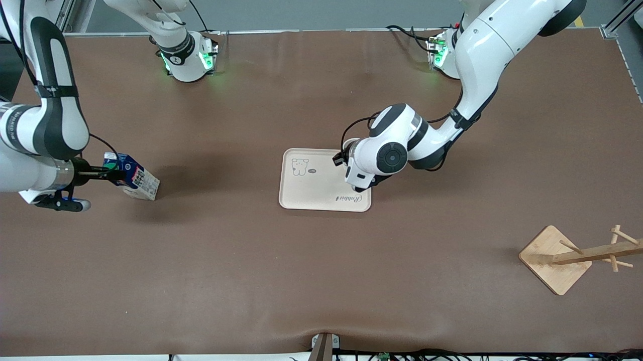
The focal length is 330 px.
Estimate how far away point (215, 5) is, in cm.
244.9
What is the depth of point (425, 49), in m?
1.308
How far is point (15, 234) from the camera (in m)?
1.084
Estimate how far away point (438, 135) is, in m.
0.758
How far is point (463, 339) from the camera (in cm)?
95.1
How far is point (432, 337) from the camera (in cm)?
95.1
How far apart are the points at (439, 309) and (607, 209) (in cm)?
65.1
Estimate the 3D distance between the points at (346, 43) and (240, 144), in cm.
58.2
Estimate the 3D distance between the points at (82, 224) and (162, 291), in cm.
36.9
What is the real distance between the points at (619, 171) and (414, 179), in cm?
69.3
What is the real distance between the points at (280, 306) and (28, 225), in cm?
88.0
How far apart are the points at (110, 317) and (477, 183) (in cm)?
122.9
